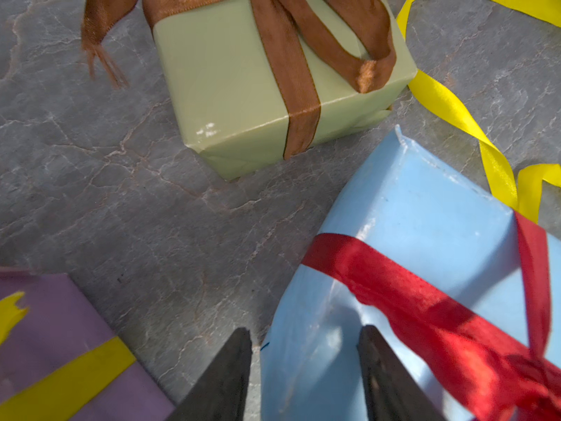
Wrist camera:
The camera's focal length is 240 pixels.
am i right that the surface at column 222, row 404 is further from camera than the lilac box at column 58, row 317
No
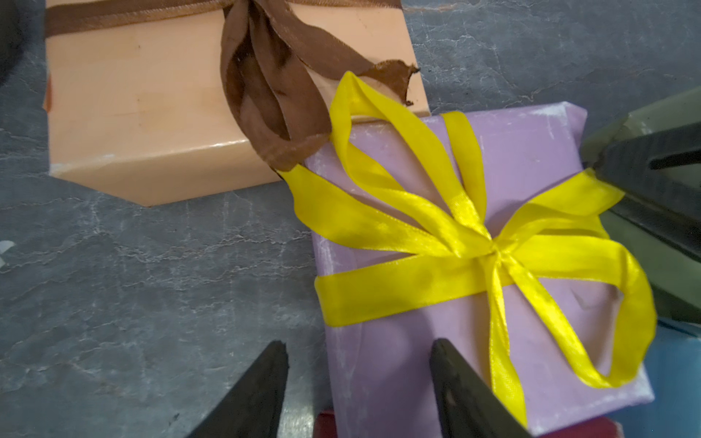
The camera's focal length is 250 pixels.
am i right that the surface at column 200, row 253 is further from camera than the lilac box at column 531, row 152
Yes
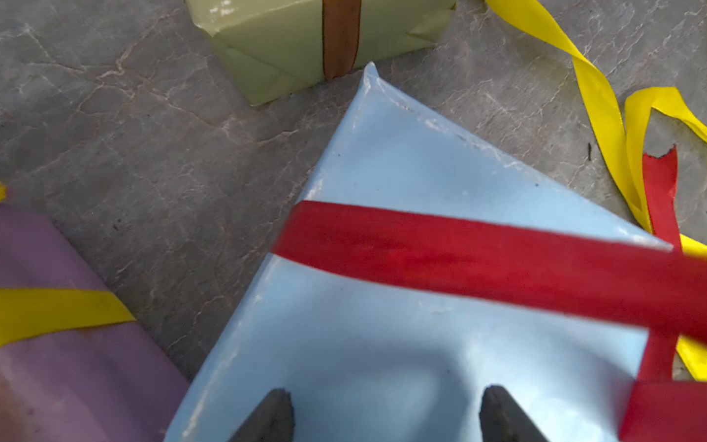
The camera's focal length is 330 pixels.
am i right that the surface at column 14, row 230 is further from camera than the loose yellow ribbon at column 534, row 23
No
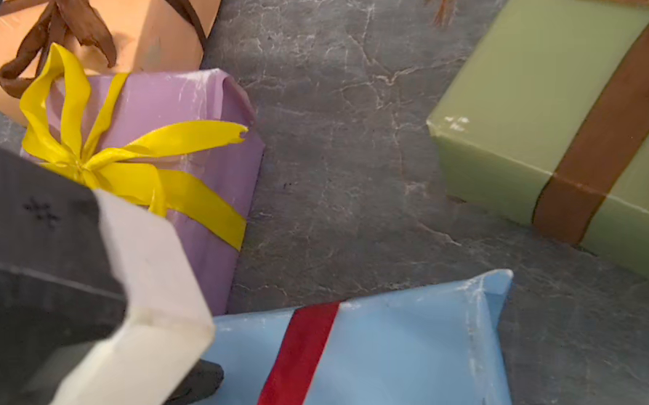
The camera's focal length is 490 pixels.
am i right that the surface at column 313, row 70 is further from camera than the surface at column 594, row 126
Yes
